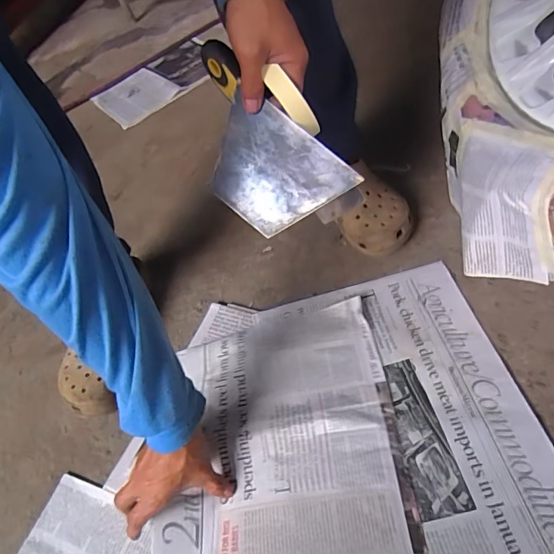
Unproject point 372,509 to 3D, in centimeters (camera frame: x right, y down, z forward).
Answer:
(9.4, 23.0, 43.3)

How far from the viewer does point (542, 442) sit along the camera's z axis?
0.441m

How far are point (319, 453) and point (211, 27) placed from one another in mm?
1403

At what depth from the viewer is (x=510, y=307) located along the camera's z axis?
54.1 centimetres

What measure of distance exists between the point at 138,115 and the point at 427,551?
1.173 metres

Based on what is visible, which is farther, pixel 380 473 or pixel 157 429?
pixel 380 473

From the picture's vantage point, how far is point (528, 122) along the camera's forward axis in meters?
0.485

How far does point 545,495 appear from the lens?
1.358 feet

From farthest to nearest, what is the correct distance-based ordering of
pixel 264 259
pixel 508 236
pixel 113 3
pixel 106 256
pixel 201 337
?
1. pixel 113 3
2. pixel 264 259
3. pixel 201 337
4. pixel 508 236
5. pixel 106 256

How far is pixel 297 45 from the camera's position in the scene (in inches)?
14.72

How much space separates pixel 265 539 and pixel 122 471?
0.200 metres

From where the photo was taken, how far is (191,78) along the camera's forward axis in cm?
122.4

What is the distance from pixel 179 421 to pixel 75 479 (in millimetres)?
245

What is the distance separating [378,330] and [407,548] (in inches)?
9.42

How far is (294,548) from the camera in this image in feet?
1.392

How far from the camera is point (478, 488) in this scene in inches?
16.82

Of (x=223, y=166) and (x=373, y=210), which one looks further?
(x=373, y=210)

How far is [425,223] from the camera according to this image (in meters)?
0.674

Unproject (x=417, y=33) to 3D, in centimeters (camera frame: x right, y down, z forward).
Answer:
(30.8, -53.4, 95.6)

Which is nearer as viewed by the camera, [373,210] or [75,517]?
[75,517]

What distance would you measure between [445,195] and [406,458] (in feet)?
1.316

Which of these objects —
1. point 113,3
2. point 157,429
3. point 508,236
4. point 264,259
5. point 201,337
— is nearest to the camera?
point 157,429

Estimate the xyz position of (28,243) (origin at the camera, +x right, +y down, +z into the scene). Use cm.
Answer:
(-15.9, -2.1, 27.9)
